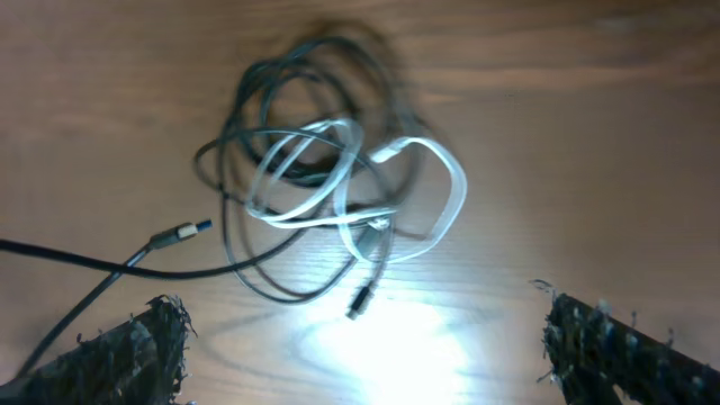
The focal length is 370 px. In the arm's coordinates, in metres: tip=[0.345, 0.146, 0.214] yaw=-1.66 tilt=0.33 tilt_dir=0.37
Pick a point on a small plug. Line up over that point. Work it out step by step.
Small plug: at (178, 234)
Going straight down, the gripper lands at: (396, 207)
Offset right in the picture ≈ -0.208 m
Offset up in the picture ≈ -0.033 m
Picture right, in the arm's axes = (cos(yaw), sin(yaw)) = (cos(-1.66), sin(-1.66)) = (-0.089, -0.996)
Picture up, in the arm's axes = (-sin(yaw), cos(yaw)) = (0.996, -0.089)
Move = offset right * picture right + offset up * picture up = -0.208 * (-0.089, -0.996) + (-0.033) * (0.996, -0.089) = (-0.014, 0.210) m
New position = tip + move = (0.345, 0.146) + (-0.014, 0.210) = (0.331, 0.356) m
Length of the move = sqrt((-0.014)^2 + 0.210^2) = 0.210 m
Lined up before moving (within 0.02 m)? 0.210 >= 0.02, so no
